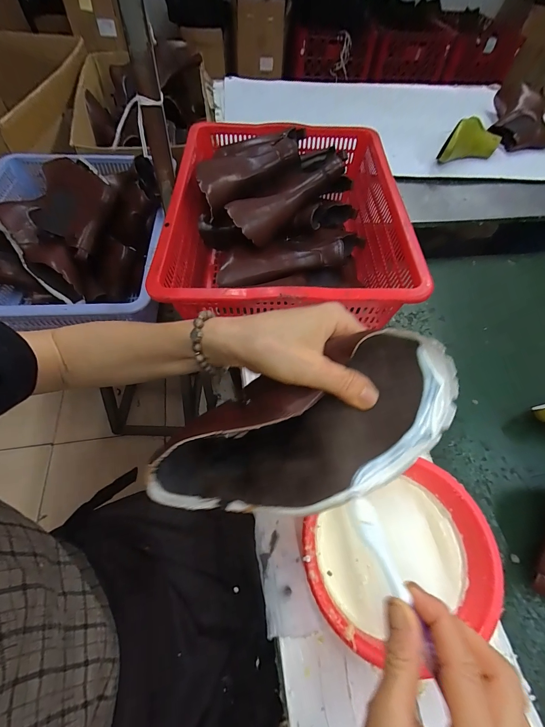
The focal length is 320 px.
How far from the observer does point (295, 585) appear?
1.159ft

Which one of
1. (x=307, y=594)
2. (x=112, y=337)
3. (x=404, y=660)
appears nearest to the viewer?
(x=404, y=660)

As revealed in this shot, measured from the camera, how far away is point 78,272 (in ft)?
1.974

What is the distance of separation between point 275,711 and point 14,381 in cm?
46.8

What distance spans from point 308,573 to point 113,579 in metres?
0.247

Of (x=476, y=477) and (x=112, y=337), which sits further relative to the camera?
(x=476, y=477)

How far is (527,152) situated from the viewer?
922mm

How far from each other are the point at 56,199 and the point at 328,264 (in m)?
0.559

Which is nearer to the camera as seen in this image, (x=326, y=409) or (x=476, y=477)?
(x=326, y=409)

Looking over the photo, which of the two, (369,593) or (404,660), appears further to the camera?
(369,593)

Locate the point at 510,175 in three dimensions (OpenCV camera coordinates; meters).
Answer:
(0.665, -0.527, 0.895)

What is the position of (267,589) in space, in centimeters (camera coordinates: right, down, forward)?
(-0.5, 26.0, 36.7)

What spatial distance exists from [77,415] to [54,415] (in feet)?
0.249

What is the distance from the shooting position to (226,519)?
0.460m

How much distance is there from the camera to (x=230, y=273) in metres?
0.528

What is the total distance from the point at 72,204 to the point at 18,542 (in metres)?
0.646

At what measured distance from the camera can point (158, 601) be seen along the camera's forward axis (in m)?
0.391

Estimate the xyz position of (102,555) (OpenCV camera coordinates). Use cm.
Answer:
(-20.8, 23.6, 39.2)

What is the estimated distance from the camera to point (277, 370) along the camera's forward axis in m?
0.235

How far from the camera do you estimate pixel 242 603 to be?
1.371ft

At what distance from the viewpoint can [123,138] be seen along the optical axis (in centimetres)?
85.2

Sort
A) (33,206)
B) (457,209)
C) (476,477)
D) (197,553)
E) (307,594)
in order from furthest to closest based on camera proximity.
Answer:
(457,209)
(33,206)
(476,477)
(197,553)
(307,594)

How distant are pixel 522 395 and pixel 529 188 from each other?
2.156 ft
